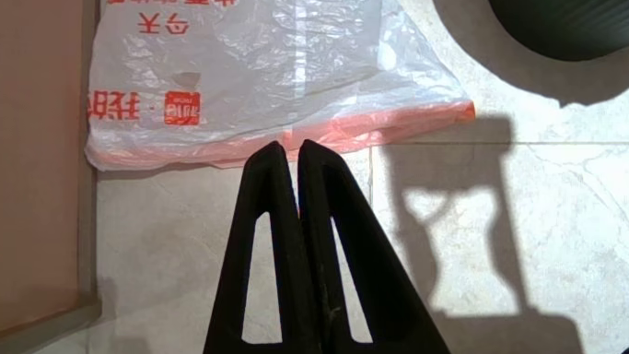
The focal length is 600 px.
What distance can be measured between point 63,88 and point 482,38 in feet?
1.53

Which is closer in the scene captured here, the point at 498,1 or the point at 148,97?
the point at 148,97

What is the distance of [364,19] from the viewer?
0.60 metres

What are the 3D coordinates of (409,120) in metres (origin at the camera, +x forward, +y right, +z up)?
(0.670, 0.098, 0.061)

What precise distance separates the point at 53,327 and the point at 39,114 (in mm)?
174

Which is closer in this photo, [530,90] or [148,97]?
[148,97]

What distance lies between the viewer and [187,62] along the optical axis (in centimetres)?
57.4

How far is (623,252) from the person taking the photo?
0.71 meters

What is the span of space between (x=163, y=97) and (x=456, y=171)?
33.3 centimetres

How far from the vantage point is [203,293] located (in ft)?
2.09

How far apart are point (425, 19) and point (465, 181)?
190mm

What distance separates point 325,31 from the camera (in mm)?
591

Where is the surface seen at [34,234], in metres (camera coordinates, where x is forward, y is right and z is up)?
(0.452, -0.222, -0.045)

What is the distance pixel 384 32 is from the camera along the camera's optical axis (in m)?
0.66

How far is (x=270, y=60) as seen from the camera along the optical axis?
58.4cm

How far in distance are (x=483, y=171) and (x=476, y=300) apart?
14.1cm

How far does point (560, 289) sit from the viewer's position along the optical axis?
2.284 ft

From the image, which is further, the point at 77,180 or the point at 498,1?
the point at 498,1

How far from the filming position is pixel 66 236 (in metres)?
0.54

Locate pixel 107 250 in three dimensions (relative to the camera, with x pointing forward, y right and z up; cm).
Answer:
(62.8, -22.5, -7.8)

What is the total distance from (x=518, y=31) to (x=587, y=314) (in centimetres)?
32.0
